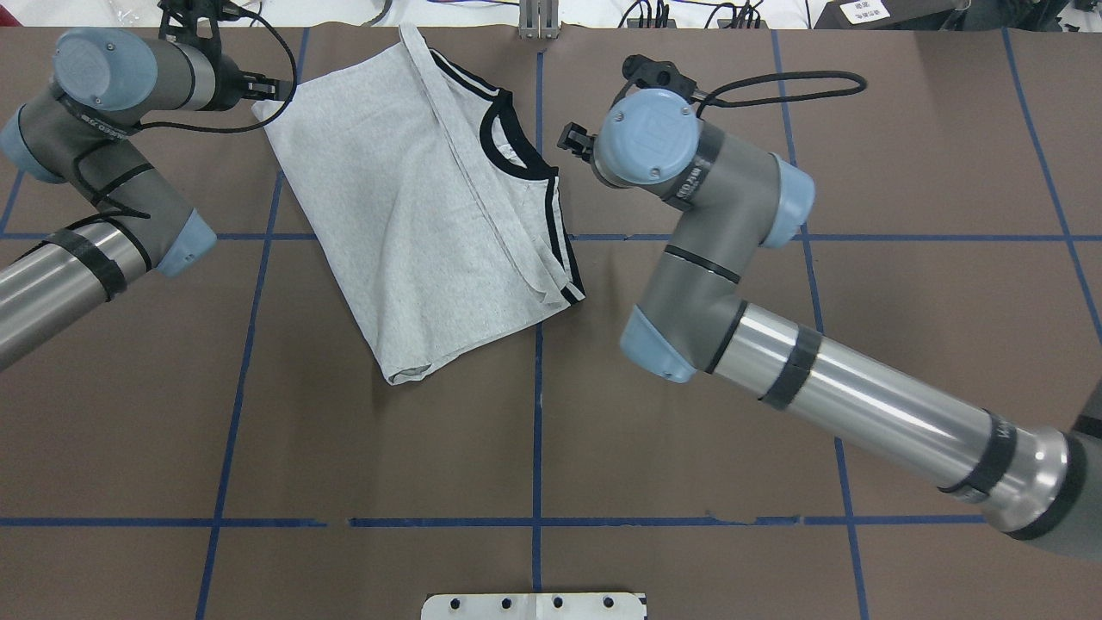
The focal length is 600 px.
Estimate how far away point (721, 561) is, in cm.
74.1
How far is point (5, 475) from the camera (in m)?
0.764
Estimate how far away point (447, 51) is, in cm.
102.3
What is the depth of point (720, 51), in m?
1.028
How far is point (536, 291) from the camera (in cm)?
84.1
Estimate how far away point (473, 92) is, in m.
0.979
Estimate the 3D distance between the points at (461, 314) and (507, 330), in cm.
6.9
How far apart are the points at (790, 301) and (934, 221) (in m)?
0.273
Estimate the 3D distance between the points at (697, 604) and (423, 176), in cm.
70.3
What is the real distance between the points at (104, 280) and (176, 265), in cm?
7.2
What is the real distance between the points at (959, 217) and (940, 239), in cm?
5.5
